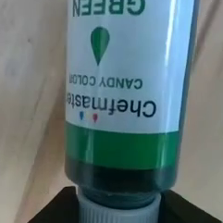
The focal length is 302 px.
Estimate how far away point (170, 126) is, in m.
0.081
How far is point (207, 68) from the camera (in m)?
0.121
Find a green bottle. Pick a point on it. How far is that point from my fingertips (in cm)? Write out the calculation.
Where the fingertips would meet: at (122, 204), depth ≈ 10.9 cm
Green bottle: at (126, 90), depth ≈ 7.6 cm
Forward = object depth − fingertip depth = 7.6 − 10.9 = -3.3 cm
Right of the fingertips ≈ -0.2 cm
Down from the fingertips ≈ -3.4 cm
Straight-line distance = √(forward² + right² + down²) = √((-3.3)² + (-0.2)² + (-3.4)²) = 4.7 cm
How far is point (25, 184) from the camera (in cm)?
12.9
